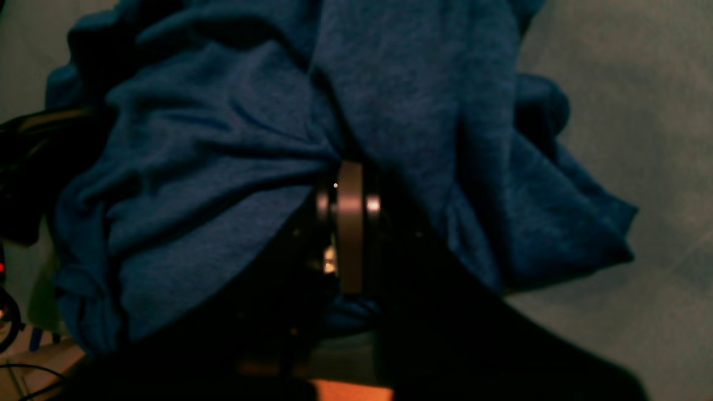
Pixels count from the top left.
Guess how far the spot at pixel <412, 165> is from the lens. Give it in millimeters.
99 millimeters
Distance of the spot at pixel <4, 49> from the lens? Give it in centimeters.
29.4 centimeters
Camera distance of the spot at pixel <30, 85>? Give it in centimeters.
27.3 centimeters
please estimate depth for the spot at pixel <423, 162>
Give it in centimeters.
9.9 centimeters
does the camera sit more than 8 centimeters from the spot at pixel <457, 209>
Yes
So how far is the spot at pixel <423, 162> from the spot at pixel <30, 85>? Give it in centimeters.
37.6 centimeters
